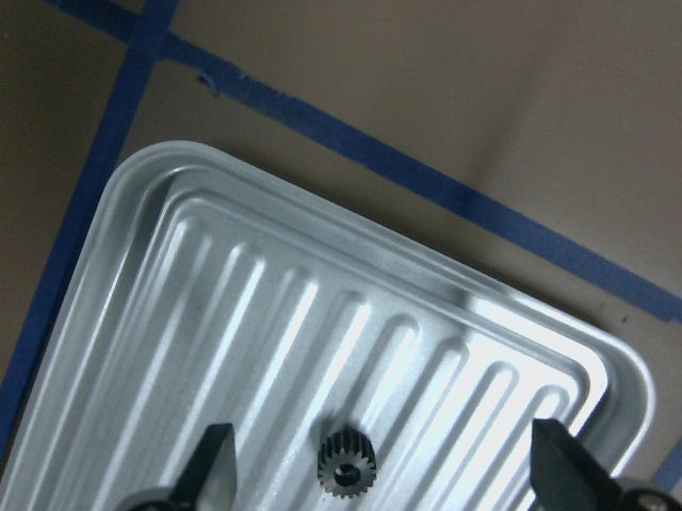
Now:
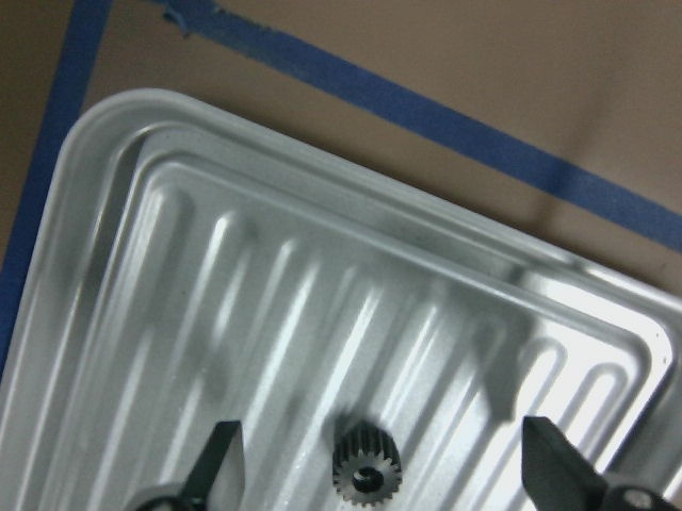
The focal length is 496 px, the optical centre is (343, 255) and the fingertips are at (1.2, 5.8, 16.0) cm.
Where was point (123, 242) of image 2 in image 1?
[150, 262]
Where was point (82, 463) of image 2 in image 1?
[98, 451]
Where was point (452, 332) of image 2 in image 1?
[424, 352]
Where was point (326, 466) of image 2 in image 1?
[312, 462]
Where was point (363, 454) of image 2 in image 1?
[344, 452]
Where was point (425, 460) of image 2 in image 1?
[397, 461]
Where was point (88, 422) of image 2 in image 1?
[106, 415]
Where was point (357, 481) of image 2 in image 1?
[338, 476]
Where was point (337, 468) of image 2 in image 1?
[321, 464]
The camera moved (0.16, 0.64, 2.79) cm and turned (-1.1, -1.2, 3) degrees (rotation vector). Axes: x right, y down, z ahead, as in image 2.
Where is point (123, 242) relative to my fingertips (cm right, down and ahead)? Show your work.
Match in image 1: (150, 262)
Lens distortion: small
Corrected for the turn = (150, 262) rotated by (1.1, 1.2, -3) degrees = (162, 262)
Disparity in x = 162 - 123 = 39 px
Pixels from centre = 162 - 343 = -181 px
Depth = (focal length * move right - pixels from centre * move ahead) / disparity = (496 * 0.16 - (-181) * 2.79) / 39 = (79.36 - (-504.99)) / 39 = 584.35 / 39 = 15.0 cm
Right of the camera = (x - centre x) * depth / focal length = (123 - 343) * 15.0 / 496 = -6.7 cm
Down from the camera = (y - centre y) * depth / focal length = (242 - 255) * 15.0 / 496 = -0.4 cm
From the fingertips = (right, down, depth) - fingertips = (-6.7, -0.4, 15.0) - (1.2, 5.8, 16.0) = (-7.9, -6.2, -1.0) cm
Would the fingertips close on that exact spot? no
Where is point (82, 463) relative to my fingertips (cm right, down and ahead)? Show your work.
Match in image 1: (98, 451)
Lens distortion: small
Corrected for the turn = (98, 451) rotated by (1.1, 1.2, -3) degrees = (123, 450)
Disparity in x = 123 - 82 = 41 px
Pixels from centre = 123 - 343 = -220 px
Depth = (focal length * move right - pixels from centre * move ahead) / disparity = (496 * 0.16 - (-220) * 2.79) / 41 = (79.36 - (-613.8)) / 41 = 693.16 / 41 = 16.9 cm
Right of the camera = (x - centre x) * depth / focal length = (82 - 343) * 16.9 / 496 = -8.9 cm
Down from the camera = (y - centre y) * depth / focal length = (463 - 255) * 16.9 / 496 = 7.1 cm
From the fingertips = (right, down, depth) - fingertips = (-8.9, 7.1, 16.9) - (1.2, 5.8, 16.0) = (-10.1, 1.3, 0.9) cm
Would the fingertips close on that exact spot? no
